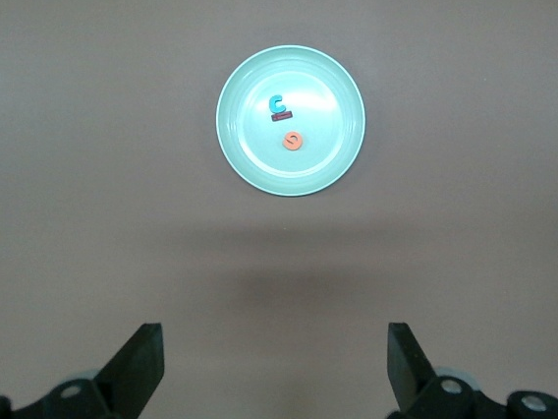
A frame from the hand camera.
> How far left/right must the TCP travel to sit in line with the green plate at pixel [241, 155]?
Left 2.8 in.
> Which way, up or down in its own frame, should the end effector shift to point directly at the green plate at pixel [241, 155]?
Up.
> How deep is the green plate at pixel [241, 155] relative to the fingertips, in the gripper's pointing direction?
14.4 in.
